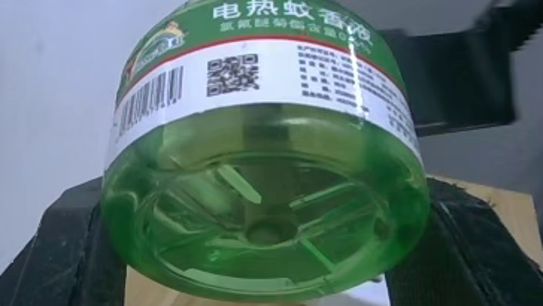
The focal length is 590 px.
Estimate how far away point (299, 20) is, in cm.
7.4
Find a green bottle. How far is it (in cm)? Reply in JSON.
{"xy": [266, 179], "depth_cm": 7.1}
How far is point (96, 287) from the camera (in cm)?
7.2
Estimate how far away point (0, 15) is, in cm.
24.9
